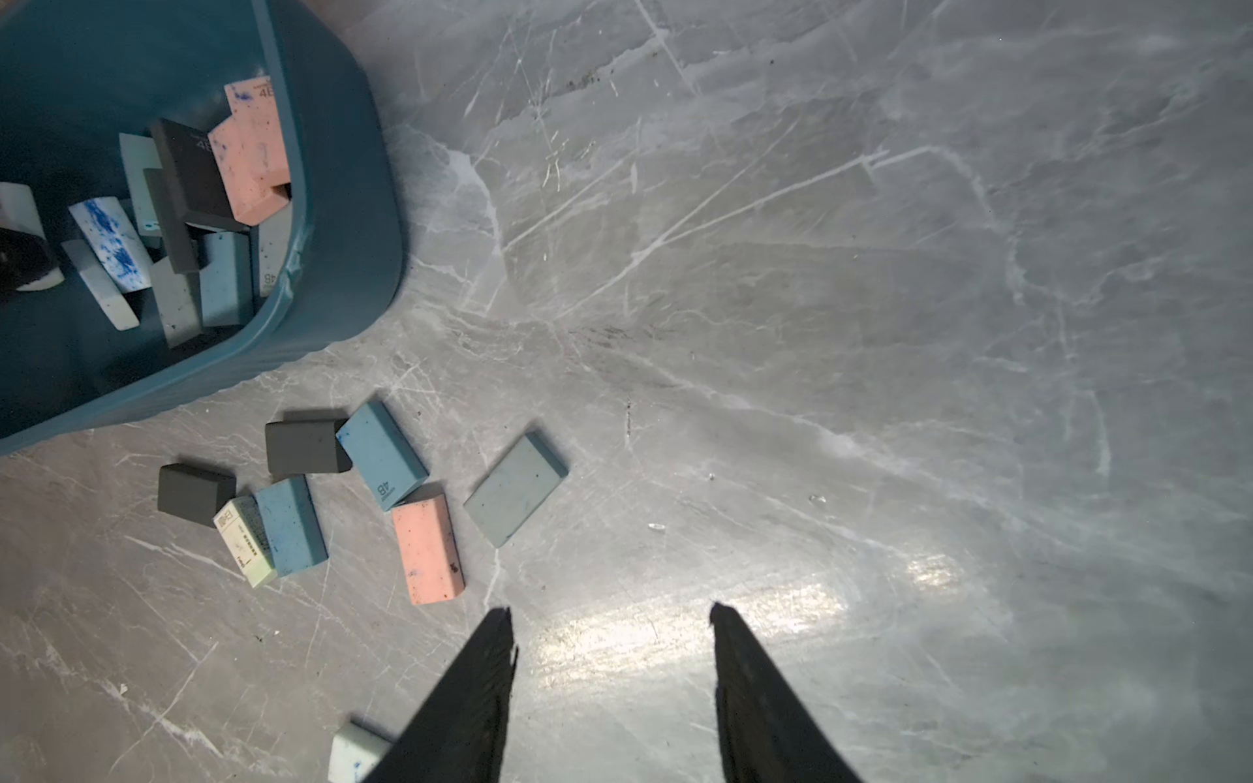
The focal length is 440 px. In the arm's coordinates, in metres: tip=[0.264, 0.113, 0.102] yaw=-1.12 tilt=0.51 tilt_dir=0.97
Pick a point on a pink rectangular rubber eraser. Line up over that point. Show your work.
Pink rectangular rubber eraser: pixel (424, 528)
Spot straight below the gripper: (675, 506)
Error right in the picture ≈ -0.116 m
Error up in the picture ≈ -0.016 m
Picture right, in the arm's axes = (cos(yaw), sin(yaw)) = (cos(-1.12), sin(-1.12)) = (0.436, -0.900)
Picture up, in the arm's axes = (-sin(yaw), cos(yaw)) = (0.900, 0.436)
Move = error right · picture right + error up · picture up = -0.116 · (0.436, -0.900) + (-0.016) · (0.900, 0.436) = (-0.065, 0.097) m
New position = tip + move = (0.264, 0.113) + (-0.065, 0.097) = (0.199, 0.210) m
Distance to move = √((-0.065)² + 0.097²) = 0.117 m
Lined up before the move (within 0.02 m)? 0.117 ≥ 0.02, so no
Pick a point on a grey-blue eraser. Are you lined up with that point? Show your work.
Grey-blue eraser: pixel (528, 474)
Spot straight below the gripper: (675, 506)
Error right in the picture ≈ -0.063 m
Error up in the picture ≈ 0.010 m
Picture right, in the arm's axes = (cos(yaw), sin(yaw)) = (cos(-1.12), sin(-1.12)) = (0.436, -0.900)
Picture up, in the arm's axes = (-sin(yaw), cos(yaw)) = (0.900, 0.436)
Move = error right · picture right + error up · picture up = -0.063 · (0.436, -0.900) + 0.010 · (0.900, 0.436) = (-0.018, 0.061) m
New position = tip + move = (0.264, 0.113) + (-0.018, 0.061) = (0.246, 0.174) m
Distance to move = √((-0.018)² + 0.061²) = 0.064 m
Lined up (within 0.02 m)? 0.064 ≥ 0.02, so no
